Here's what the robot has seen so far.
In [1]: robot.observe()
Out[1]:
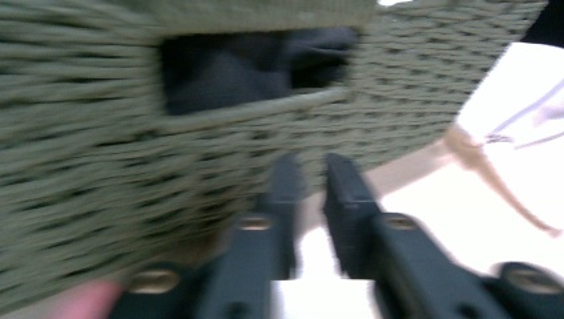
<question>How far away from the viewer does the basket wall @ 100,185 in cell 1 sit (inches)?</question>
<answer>4.1</answer>
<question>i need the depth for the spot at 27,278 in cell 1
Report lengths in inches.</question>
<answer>4.3</answer>
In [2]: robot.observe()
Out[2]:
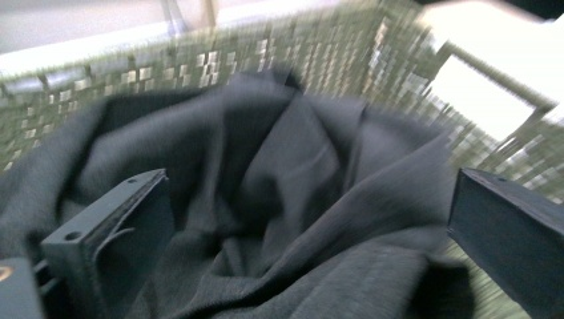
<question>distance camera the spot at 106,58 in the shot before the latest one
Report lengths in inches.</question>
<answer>3.2</answer>
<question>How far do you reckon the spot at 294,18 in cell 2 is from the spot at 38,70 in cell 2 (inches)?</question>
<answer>8.1</answer>
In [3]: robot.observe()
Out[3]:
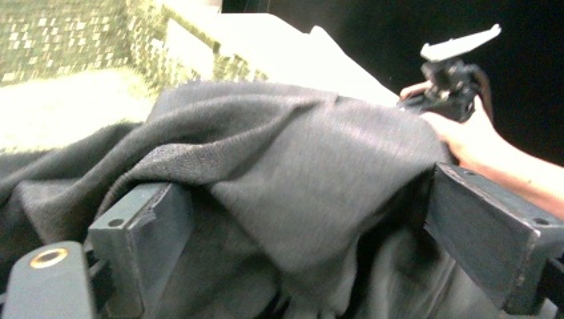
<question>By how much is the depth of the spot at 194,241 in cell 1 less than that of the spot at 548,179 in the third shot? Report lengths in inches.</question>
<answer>6.8</answer>
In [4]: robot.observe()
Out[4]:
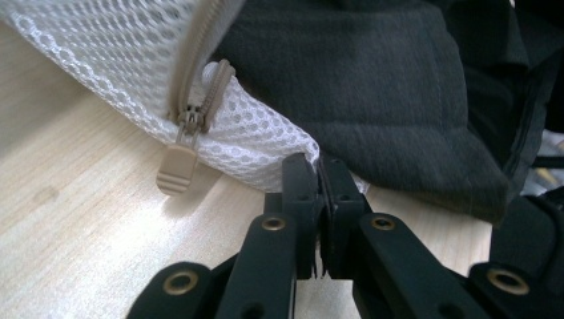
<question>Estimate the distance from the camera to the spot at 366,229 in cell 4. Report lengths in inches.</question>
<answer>2.6</answer>
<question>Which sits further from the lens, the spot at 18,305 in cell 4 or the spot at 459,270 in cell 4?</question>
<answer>spot at 459,270 in cell 4</answer>
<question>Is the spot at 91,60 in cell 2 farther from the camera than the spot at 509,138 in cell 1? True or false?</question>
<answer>false</answer>
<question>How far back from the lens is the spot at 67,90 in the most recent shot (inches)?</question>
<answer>4.5</answer>
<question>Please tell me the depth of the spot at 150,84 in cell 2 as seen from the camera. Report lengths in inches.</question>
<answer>9.1</answer>
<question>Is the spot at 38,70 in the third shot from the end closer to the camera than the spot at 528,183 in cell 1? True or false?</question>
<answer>true</answer>
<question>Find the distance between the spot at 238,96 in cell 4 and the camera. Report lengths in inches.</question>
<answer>3.6</answer>
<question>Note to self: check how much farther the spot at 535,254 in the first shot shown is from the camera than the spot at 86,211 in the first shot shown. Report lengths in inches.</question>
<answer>3.4</answer>
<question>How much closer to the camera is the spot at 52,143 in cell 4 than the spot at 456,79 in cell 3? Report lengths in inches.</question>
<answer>9.1</answer>
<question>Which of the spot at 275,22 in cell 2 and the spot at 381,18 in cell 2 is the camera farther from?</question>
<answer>spot at 381,18 in cell 2</answer>
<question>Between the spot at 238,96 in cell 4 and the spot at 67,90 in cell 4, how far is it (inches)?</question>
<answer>3.0</answer>
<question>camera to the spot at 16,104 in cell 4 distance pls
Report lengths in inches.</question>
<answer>4.1</answer>
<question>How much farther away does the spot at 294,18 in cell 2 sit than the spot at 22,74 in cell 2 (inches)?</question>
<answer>3.0</answer>
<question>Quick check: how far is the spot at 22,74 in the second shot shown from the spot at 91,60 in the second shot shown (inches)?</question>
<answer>1.6</answer>
